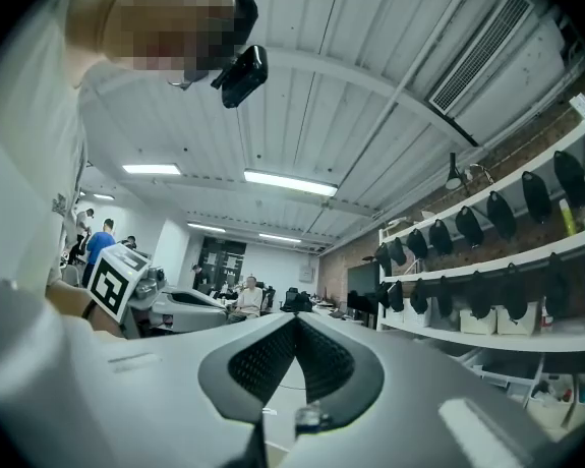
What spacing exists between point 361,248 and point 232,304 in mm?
3002

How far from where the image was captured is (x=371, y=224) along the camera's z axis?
269.5cm

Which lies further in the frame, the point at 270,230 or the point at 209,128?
the point at 270,230

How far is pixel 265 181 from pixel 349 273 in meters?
2.12

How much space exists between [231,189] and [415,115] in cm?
283.1

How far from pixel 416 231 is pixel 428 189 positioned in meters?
1.00

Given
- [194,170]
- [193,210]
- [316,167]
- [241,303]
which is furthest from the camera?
[193,210]

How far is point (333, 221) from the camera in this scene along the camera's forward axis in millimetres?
3802

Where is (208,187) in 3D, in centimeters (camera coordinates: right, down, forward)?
(-157.4, -86.8, 260.8)

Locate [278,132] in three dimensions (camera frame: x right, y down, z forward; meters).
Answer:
(-0.172, -1.199, 1.631)

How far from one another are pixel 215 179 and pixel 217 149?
83.5 centimetres

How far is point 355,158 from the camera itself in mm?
1751

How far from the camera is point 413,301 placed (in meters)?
0.94

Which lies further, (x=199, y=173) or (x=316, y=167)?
(x=199, y=173)

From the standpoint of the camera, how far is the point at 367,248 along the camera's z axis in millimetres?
2964

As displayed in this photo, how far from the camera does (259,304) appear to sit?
283.7cm

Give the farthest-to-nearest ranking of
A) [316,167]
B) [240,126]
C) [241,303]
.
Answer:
1. [241,303]
2. [316,167]
3. [240,126]

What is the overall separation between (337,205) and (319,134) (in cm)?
144.6

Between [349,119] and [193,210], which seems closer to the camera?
[349,119]

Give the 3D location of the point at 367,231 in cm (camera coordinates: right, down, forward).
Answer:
(160.7, -5.9, 307.6)

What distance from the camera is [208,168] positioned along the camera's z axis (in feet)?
7.78

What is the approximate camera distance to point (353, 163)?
184.4 cm

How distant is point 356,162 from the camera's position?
1875 millimetres
